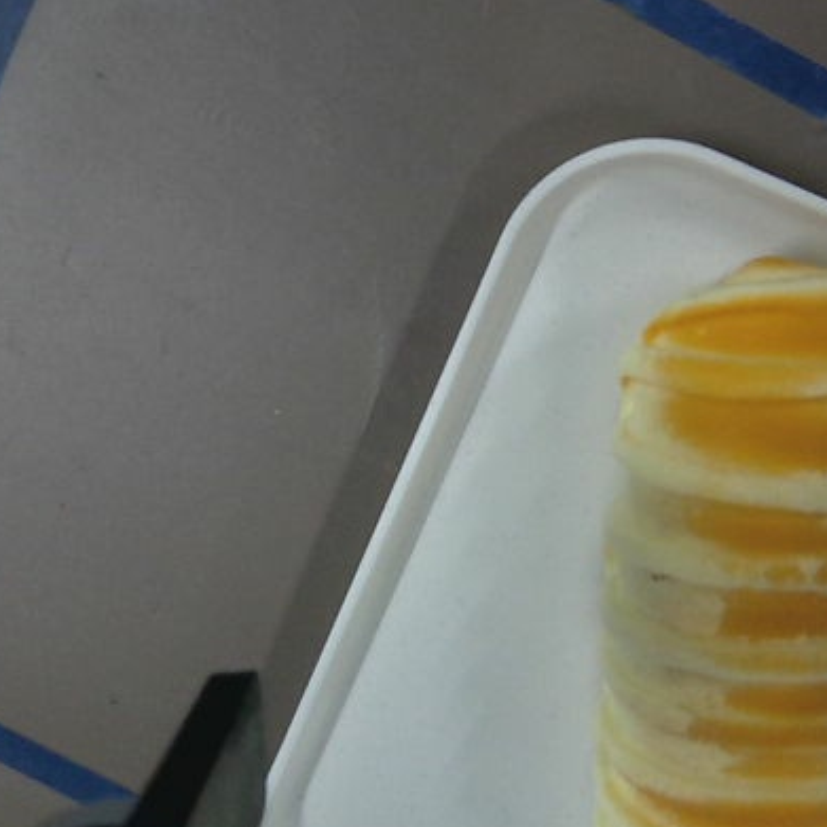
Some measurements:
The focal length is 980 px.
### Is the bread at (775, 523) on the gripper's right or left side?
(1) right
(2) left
1

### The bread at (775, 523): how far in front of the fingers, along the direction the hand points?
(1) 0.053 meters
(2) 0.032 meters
2

